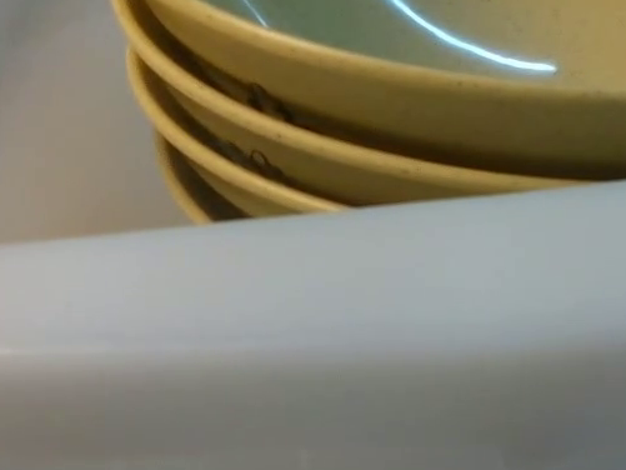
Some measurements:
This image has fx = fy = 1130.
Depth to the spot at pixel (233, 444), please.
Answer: 13.3 cm.
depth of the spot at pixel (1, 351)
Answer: 13.6 cm.
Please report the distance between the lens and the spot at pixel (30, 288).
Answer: 14.4 cm.
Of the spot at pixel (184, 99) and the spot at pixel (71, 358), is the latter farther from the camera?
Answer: No.
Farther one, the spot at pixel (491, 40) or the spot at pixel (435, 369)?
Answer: The spot at pixel (491, 40).
